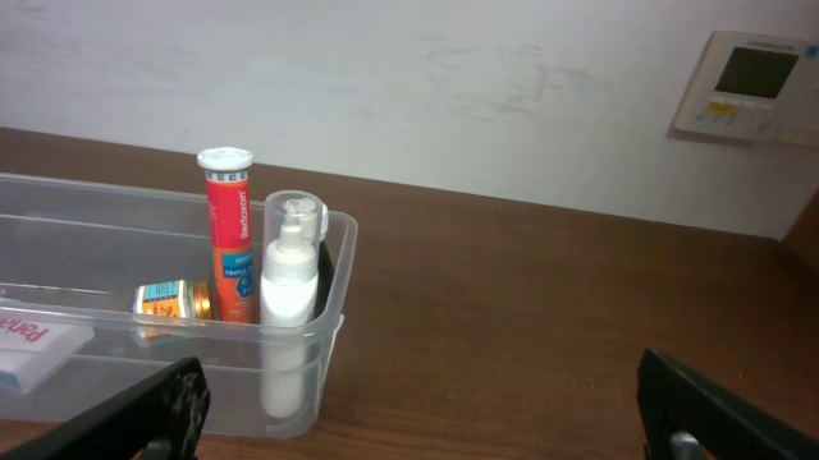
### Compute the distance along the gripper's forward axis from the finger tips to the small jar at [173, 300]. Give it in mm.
Looks like 166 mm.

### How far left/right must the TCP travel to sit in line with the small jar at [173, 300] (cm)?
Roughly 16.2 cm left for the small jar at [173, 300].

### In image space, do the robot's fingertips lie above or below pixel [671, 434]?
In the shot, the robot's fingertips are above pixel [671, 434].

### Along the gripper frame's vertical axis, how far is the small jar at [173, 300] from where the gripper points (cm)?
The up/down move of the end effector in its own frame that lines it up with the small jar at [173, 300] is 9.3 cm down.

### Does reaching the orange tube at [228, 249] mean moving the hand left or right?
Confirmed: left.

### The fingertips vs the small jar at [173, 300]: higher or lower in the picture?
The fingertips are lower in the picture.

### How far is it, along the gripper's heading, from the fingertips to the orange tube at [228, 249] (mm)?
Estimated 185 mm.

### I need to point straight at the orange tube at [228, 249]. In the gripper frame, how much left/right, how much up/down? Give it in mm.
To line the gripper up with the orange tube at [228, 249] in its own frame, it should move 125 mm left and 63 mm down.

